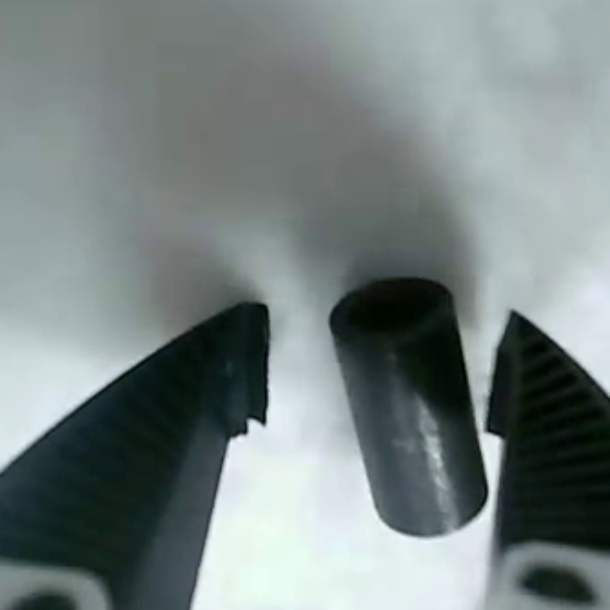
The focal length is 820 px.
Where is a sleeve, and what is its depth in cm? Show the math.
Position in the image: (411, 409)
Opposite edges: (384, 281), (439, 534)
Apparent span = √((439 − 384)² + (534 − 281)²) = 259 px
Physical span ≈ 3.7 cm
Depth = focal length × physical span / apparent span = 820 × 3.7 / 259 = 11.7 cm
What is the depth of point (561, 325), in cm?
13.1
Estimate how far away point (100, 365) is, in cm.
11.4
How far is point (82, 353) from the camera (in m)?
0.113
